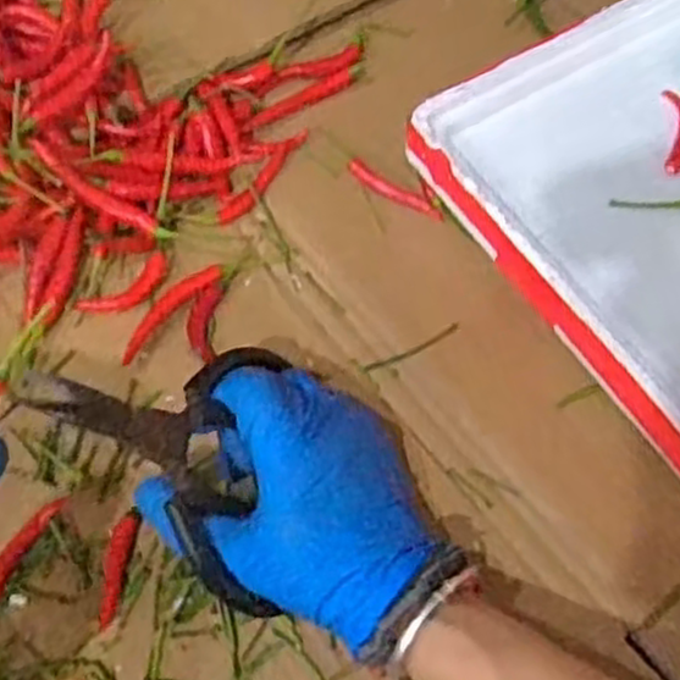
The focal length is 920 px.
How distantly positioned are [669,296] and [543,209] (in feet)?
0.26

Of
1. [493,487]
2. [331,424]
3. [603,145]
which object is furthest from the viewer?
[603,145]

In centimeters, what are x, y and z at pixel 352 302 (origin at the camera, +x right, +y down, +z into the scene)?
(0.7, -2.1, 50.0)

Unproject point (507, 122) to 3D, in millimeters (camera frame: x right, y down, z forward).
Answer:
(93, -121, 508)

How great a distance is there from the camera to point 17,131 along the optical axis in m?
0.48

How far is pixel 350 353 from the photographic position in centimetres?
48.8

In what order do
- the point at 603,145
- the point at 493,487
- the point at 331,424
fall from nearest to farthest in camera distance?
the point at 331,424
the point at 493,487
the point at 603,145

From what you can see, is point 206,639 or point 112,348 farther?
point 112,348

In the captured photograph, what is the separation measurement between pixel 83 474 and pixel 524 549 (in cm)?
21.4

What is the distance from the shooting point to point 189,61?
21.35 inches

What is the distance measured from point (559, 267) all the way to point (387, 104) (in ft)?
0.51

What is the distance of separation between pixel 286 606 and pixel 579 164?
289mm

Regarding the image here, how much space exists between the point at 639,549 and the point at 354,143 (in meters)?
0.27

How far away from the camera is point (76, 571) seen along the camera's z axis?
430 millimetres

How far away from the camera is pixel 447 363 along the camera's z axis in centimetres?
48.8

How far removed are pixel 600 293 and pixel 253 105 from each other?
22.6cm

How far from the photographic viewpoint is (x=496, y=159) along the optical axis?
1.656 ft

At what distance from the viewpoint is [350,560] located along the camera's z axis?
39.2 centimetres

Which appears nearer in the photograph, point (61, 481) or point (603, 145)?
point (61, 481)

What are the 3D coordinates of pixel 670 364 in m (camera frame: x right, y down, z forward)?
(0.163, 0.011, 0.462)

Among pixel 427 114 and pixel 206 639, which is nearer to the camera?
pixel 206 639

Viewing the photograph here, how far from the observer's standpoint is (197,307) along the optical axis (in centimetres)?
48.5

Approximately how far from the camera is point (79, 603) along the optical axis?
425 mm
